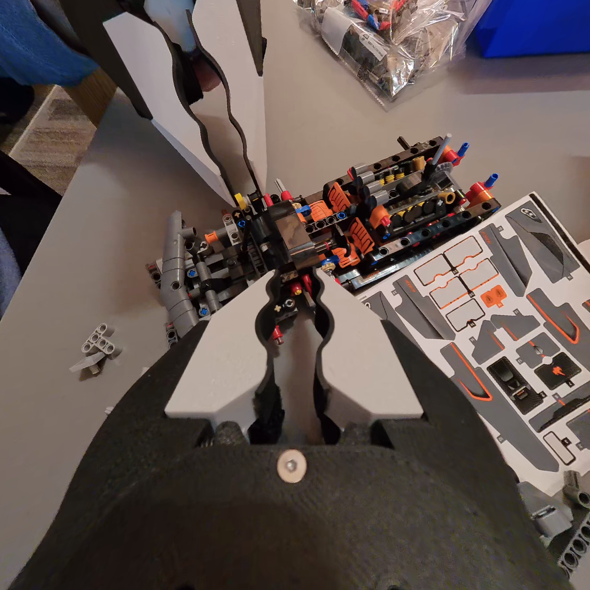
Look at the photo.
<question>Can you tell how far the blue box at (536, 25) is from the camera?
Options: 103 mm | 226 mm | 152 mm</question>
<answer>226 mm</answer>
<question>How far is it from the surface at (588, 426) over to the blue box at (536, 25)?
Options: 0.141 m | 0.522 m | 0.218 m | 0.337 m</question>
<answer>0.337 m</answer>
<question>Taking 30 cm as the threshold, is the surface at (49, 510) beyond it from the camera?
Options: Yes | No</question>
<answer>No</answer>
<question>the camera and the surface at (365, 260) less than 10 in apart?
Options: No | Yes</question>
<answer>Yes</answer>
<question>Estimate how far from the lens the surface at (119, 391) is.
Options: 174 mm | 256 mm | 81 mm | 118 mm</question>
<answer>174 mm</answer>
